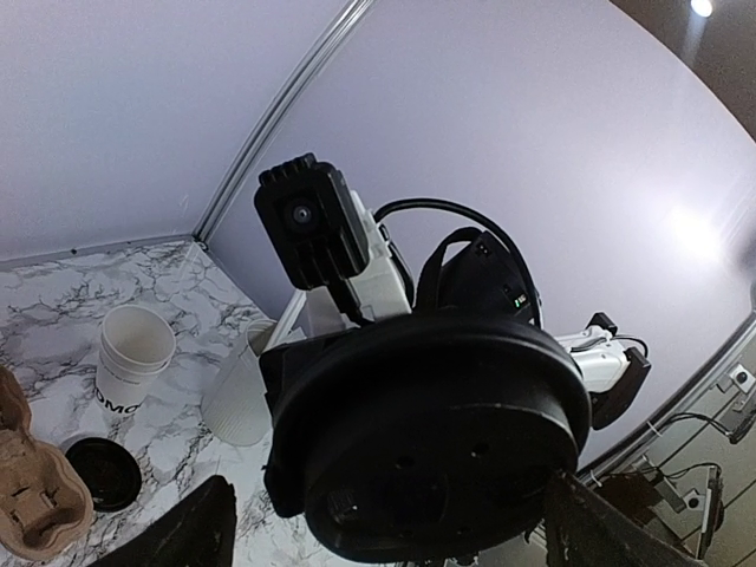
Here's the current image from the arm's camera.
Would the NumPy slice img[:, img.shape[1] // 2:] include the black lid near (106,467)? No.
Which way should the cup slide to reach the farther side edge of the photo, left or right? Right.
